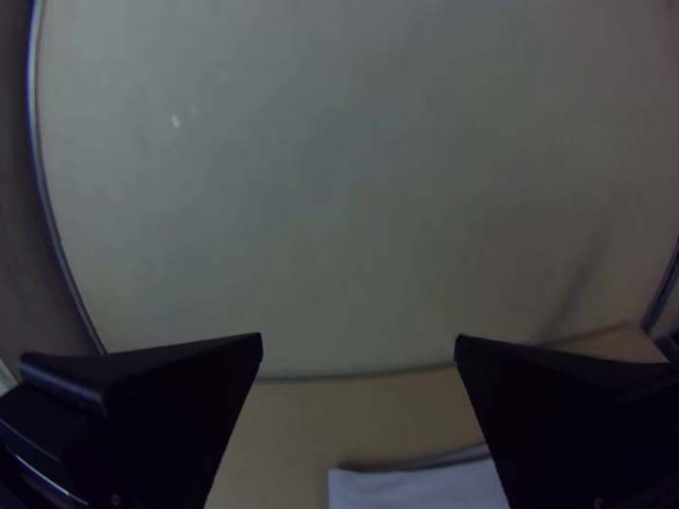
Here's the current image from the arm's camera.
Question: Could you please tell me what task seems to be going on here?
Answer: The gripper seems to be approaching a pale, cloth-like item, perhaps to pick it up.

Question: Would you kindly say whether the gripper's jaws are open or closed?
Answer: They are open.

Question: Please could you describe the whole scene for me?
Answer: Two dark gripper jaws reach in from the lower left and lower right of a dim, slightly blurry view. Behind them is a large, plain greyish surface with a tan surface below it. A pale, flat item that looks like cloth or paper lies at the bottom between the jaws.

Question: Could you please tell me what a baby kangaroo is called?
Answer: A joey.

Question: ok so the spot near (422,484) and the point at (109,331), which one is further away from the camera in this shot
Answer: the point at (109,331)

